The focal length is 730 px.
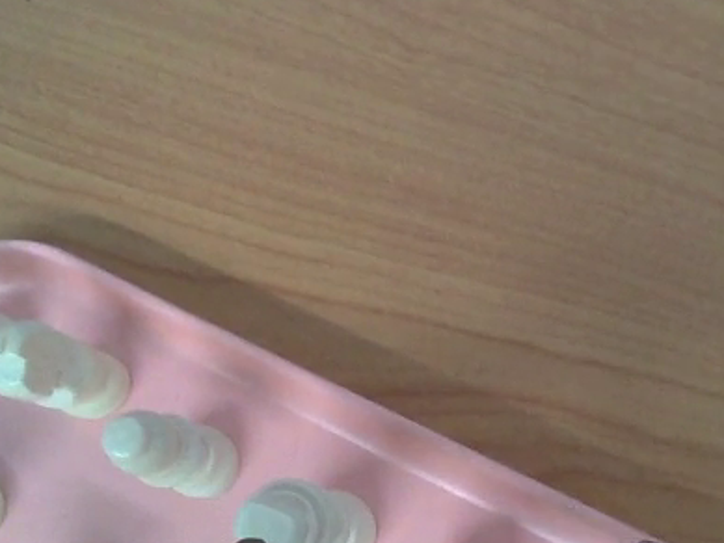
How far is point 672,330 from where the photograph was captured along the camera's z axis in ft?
0.55

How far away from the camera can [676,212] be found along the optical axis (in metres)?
0.18

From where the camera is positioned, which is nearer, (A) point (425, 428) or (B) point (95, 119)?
(A) point (425, 428)

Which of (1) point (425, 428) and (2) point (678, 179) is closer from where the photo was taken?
(1) point (425, 428)

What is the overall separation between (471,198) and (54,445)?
0.389 feet

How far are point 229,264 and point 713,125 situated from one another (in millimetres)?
130

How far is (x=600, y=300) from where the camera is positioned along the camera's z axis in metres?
0.17

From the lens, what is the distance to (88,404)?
17.2 cm

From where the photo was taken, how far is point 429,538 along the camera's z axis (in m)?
0.16

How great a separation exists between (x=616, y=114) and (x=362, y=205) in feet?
0.23

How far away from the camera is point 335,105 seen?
0.20 m

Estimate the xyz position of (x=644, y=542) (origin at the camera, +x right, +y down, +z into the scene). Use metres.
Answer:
(0.057, 0.055, 0.139)

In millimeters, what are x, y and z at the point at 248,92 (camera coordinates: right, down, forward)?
(-31, -49, 210)

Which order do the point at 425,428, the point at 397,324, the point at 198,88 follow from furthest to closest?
the point at 198,88 → the point at 397,324 → the point at 425,428

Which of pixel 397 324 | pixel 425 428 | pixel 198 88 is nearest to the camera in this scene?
pixel 425 428

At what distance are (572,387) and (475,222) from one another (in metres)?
0.05

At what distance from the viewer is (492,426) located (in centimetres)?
16.6

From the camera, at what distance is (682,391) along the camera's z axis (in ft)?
0.53

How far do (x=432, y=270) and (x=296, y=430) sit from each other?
0.05m

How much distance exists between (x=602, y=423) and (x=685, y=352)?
0.087 ft

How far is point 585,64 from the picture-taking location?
7.70 inches

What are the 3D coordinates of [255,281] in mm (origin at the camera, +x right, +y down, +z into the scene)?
(-27, 3, 190)
